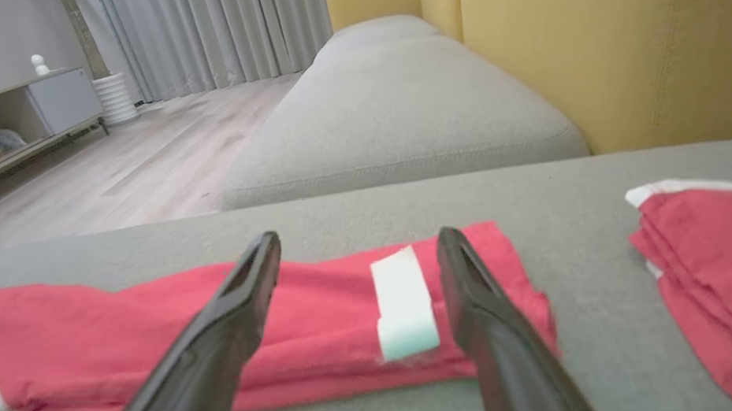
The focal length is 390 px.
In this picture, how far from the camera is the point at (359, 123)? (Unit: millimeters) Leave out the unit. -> 619
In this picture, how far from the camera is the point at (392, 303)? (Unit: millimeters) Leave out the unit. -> 187
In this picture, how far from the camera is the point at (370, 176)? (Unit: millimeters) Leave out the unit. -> 541
